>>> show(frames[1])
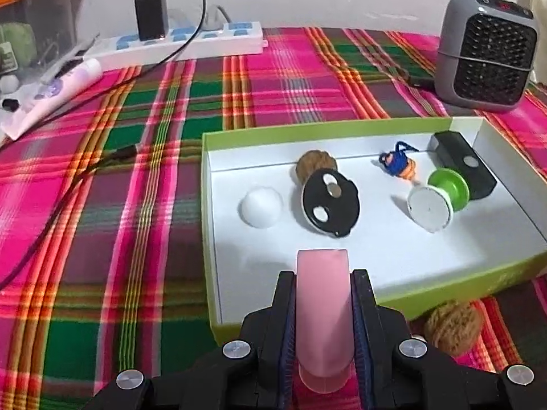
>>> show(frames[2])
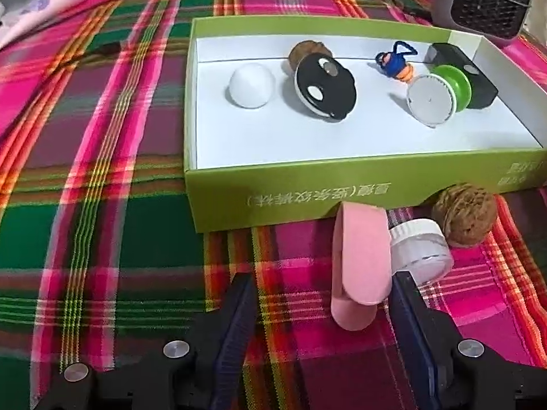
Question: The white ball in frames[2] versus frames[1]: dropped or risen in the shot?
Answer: Risen.

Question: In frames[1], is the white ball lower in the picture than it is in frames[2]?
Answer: Yes.

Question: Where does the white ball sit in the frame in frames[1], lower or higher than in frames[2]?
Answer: Lower.

